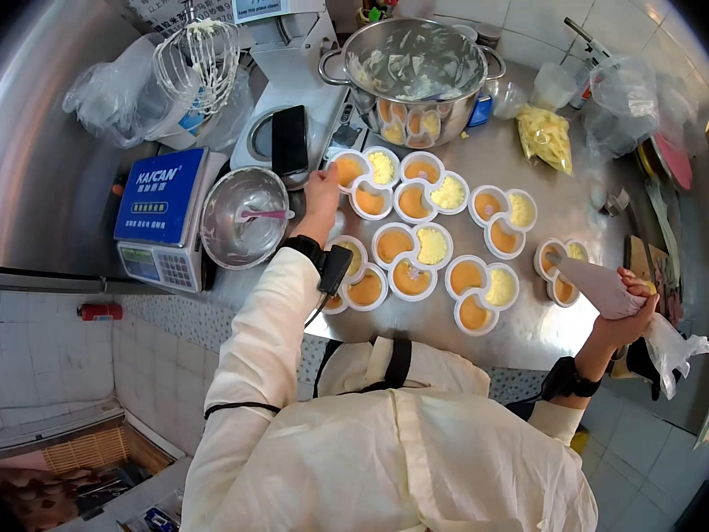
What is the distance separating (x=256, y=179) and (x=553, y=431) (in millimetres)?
709

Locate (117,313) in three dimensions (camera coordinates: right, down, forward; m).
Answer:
(-1.867, 0.373, 1.511)

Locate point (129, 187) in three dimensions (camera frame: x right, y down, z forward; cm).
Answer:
(-60.2, -21.3, 52.2)

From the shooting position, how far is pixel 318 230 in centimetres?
39.0

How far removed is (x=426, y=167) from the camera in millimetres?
513

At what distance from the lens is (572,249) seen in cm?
42.1

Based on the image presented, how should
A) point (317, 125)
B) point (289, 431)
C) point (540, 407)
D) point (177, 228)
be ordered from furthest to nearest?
point (317, 125)
point (177, 228)
point (540, 407)
point (289, 431)

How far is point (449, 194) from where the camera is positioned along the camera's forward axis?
1.559ft

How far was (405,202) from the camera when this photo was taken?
1.632ft

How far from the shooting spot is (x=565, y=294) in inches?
16.83

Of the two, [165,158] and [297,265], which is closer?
[297,265]

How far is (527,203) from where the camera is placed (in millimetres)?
444

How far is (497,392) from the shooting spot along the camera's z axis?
1.133 metres

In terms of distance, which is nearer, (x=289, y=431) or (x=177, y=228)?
(x=289, y=431)

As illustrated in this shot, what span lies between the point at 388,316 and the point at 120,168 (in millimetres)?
868

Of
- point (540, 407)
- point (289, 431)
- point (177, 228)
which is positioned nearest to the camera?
point (289, 431)

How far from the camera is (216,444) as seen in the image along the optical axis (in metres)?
0.174

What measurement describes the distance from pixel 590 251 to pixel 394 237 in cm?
46.6

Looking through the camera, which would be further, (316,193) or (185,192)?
(185,192)

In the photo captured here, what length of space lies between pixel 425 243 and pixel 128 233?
70.2 cm

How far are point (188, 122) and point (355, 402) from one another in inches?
28.76

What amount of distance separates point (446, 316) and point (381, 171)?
0.996ft

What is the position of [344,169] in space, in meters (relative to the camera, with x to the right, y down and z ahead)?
(-0.017, -0.179, 0.487)
